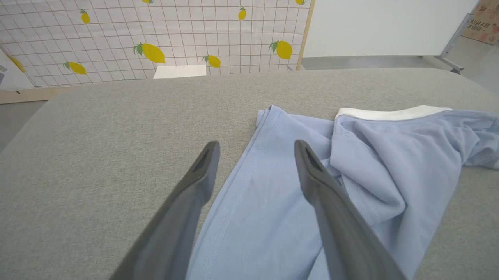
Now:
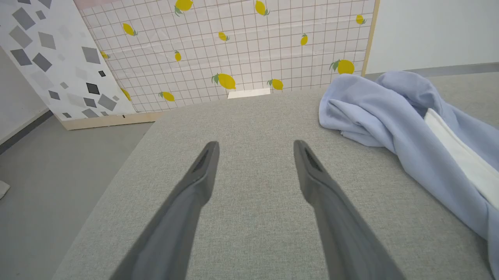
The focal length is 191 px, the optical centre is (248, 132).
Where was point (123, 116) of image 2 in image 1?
[17, 91]
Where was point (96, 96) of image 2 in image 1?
out of view
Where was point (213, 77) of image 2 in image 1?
[135, 48]
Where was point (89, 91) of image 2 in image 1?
out of view
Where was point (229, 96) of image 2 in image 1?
[158, 72]
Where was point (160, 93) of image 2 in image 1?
[65, 64]
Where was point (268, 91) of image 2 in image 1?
[204, 69]
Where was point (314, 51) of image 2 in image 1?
[252, 28]
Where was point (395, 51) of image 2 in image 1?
[330, 37]
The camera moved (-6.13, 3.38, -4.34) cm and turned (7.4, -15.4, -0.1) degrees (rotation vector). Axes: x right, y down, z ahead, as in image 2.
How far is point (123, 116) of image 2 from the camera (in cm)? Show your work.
Match in image 1: (17, 91)
Lens distortion: too large to triangulate
Depth by eye ≈ 112.9 cm
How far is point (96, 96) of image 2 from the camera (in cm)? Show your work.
Match in image 1: out of view, so can't triangulate
Depth by eye ≈ 104.5 cm
